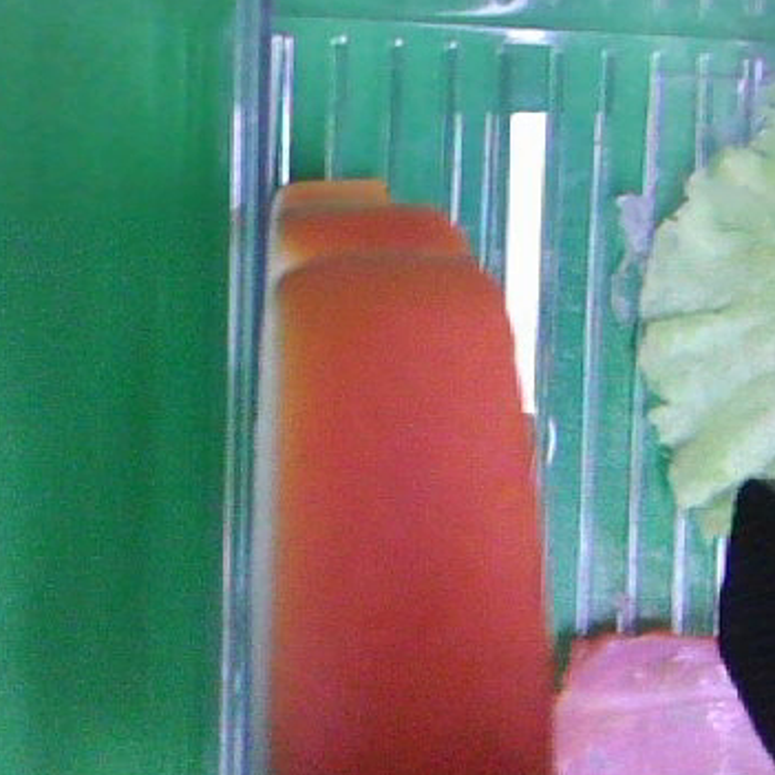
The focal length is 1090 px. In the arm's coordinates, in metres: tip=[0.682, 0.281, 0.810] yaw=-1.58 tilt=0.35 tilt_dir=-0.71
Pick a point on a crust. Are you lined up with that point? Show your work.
Crust: pixel (402, 526)
Spot straight below the gripper: (284, 564)
Gap right in the picture ≈ -0.002 m
Gap up in the picture ≈ 0.018 m
Picture right, in the arm's axes = (cos(yaw), sin(yaw)) = (cos(-1.58), sin(-1.58)) = (-0.009, -1.000)
Picture up, in the arm's axes = (-sin(yaw), cos(yaw)) = (1.000, -0.009)
Move = gap right × picture right + gap up × picture up = -0.002 × (-0.009, -1.000) + 0.018 × (1.000, -0.009) = (0.018, 0.002) m
Goal = tip + move = (0.682, 0.281) + (0.018, 0.002) = (0.700, 0.283) m
Distance to move = √(0.018² + 0.002²) = 0.018 m
Lined up (within 0.02 m)? 0.018 < 0.02, so yes
